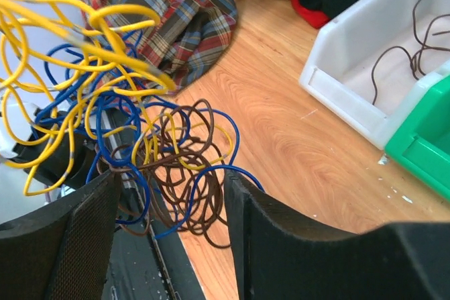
[request] If this image were projected onto a see-through screen, is the green bin at (428, 145) on the right or left for viewers behind the screen?
[reply] Left
[request] If this photo were printed and then turned round through a half circle, which side would the white bin at (371, 27) be on, left or right?
[reply] Left
[request] In a per-half count of items, which half's total, right or left, does the green bin at (428, 145) not add to?
[reply] Left
